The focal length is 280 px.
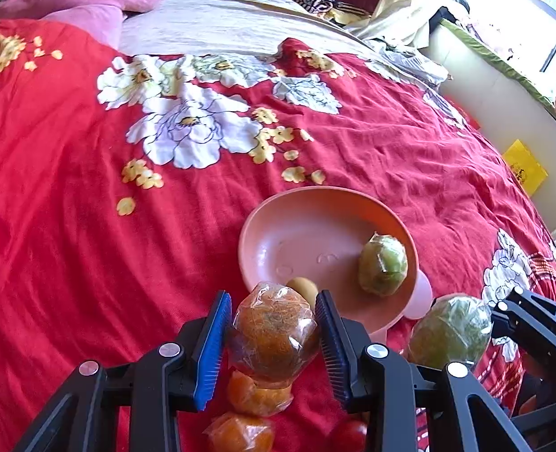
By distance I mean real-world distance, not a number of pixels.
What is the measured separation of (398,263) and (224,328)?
15.2 cm

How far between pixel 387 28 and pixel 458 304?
5.789ft

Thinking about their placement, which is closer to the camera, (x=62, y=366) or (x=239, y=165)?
(x=62, y=366)

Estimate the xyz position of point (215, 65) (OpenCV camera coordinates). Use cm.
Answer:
(-10.1, -26.7, 39.4)

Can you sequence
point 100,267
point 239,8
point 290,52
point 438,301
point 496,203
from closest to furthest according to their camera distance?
1. point 438,301
2. point 100,267
3. point 496,203
4. point 290,52
5. point 239,8

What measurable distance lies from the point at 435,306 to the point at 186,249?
0.174 m

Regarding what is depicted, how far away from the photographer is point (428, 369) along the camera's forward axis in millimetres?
73

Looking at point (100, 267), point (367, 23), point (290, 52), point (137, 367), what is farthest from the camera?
point (367, 23)

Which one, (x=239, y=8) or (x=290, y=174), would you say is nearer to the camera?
(x=290, y=174)

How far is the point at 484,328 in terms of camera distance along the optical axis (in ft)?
0.328

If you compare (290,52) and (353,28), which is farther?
(353,28)

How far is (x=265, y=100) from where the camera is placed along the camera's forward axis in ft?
1.132

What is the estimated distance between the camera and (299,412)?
159mm

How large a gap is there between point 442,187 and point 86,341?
411 mm

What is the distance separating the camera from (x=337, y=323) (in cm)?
9.2

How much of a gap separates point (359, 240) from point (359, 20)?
67.79 inches

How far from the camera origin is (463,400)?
0.050 m

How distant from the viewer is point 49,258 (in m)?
0.169

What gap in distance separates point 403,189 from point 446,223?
0.253 ft

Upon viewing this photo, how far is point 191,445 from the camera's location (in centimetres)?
12.7

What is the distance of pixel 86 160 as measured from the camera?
228mm

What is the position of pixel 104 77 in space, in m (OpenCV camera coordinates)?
(-0.245, -0.215, 0.292)

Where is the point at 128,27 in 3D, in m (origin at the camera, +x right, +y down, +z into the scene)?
(-0.408, -0.555, 0.530)
